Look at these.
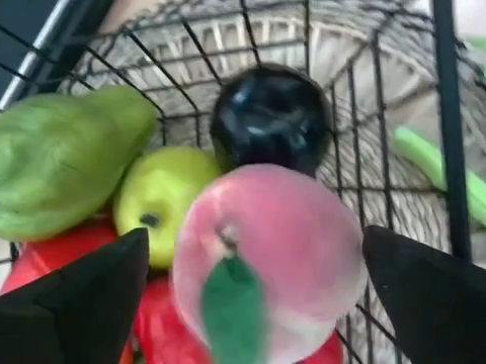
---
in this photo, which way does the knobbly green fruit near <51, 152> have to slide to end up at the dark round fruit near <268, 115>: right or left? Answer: Right.
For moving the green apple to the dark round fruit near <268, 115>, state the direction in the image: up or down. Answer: Up.
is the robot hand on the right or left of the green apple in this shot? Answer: Right.
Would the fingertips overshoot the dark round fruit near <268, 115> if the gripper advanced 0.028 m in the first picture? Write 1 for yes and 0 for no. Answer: 0
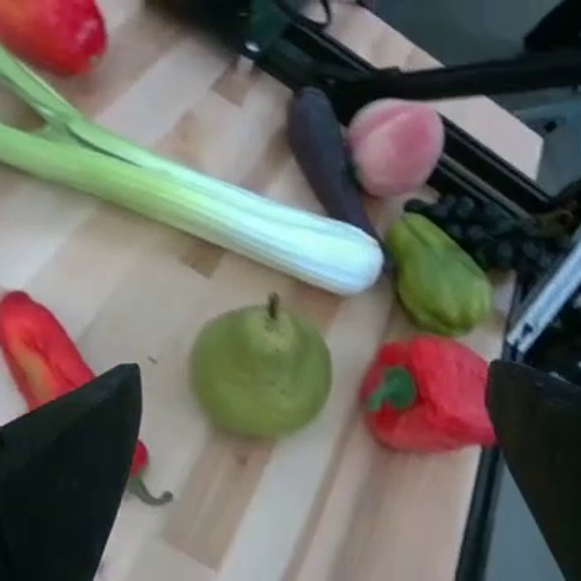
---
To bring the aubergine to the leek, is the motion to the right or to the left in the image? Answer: Left.
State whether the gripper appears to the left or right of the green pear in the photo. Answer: Right.
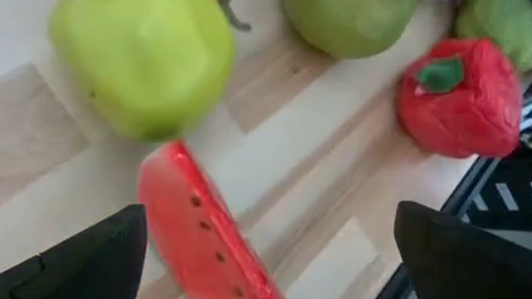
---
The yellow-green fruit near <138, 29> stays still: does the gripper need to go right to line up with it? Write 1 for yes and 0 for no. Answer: 0
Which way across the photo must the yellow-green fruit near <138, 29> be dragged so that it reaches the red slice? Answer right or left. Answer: Right.
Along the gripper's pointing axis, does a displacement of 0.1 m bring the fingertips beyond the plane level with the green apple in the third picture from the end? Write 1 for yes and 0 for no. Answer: 1
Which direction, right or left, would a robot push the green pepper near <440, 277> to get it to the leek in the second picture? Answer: Left.
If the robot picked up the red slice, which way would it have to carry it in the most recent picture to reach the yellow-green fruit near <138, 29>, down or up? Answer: Up.
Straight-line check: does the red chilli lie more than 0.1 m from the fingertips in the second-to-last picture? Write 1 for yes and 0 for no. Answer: 1
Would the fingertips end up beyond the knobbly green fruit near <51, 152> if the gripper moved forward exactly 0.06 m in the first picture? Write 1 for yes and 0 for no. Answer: 1
